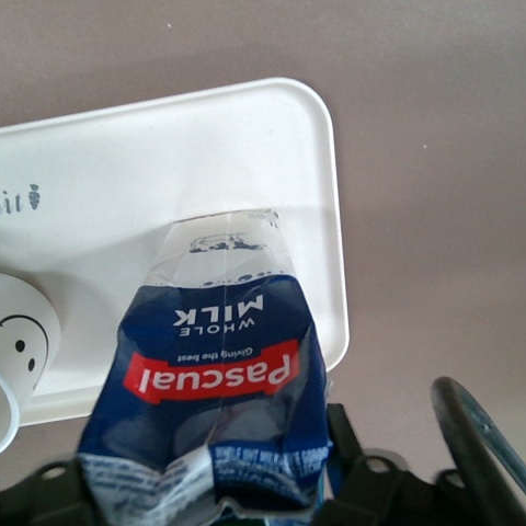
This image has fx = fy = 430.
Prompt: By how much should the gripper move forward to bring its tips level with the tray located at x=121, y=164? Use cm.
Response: 12 cm

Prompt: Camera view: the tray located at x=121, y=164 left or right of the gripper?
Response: left

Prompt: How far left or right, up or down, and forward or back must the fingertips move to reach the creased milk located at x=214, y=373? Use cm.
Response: left by 0 cm / up by 3 cm / back by 3 cm

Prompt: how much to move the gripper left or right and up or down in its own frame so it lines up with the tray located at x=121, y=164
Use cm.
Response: left by 7 cm / up by 11 cm

